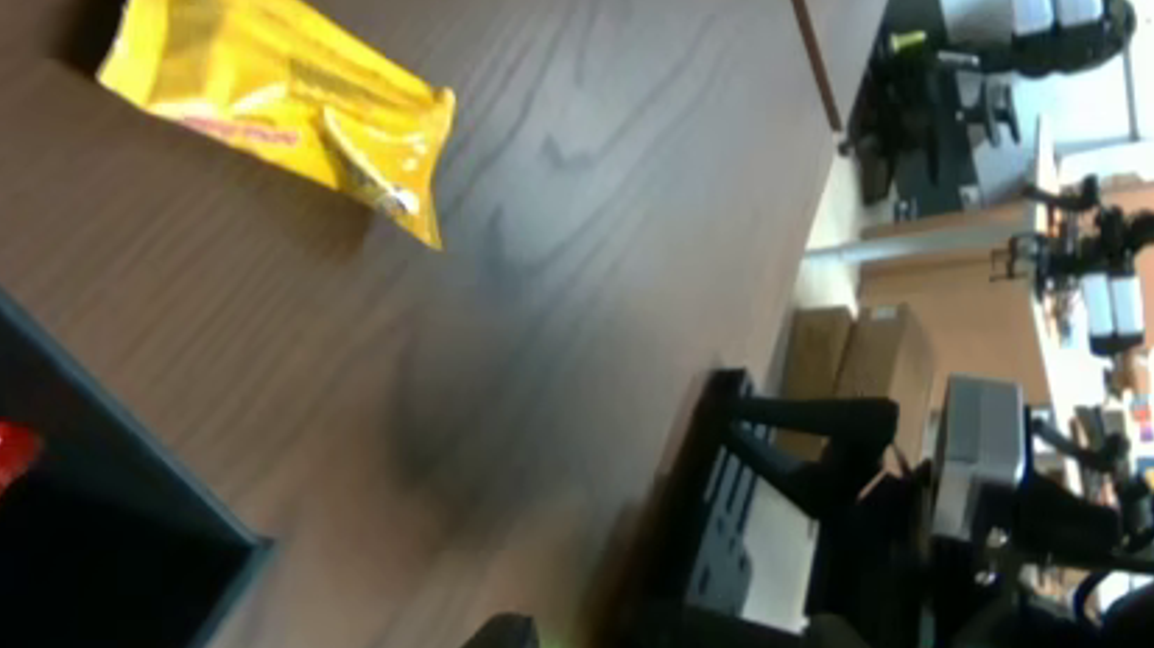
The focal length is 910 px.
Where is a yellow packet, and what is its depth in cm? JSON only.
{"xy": [236, 62], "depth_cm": 25.4}
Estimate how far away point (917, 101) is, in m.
3.608
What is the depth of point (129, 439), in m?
0.168
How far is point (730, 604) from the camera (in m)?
0.509
